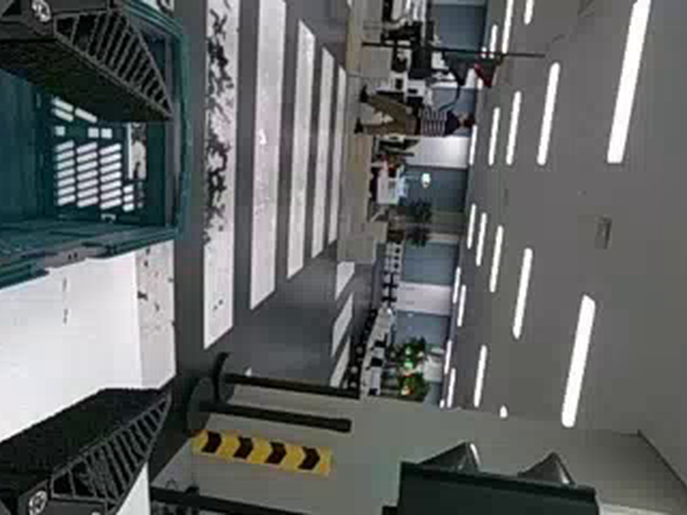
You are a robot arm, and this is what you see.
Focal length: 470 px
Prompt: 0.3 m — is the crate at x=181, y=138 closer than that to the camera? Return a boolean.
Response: false

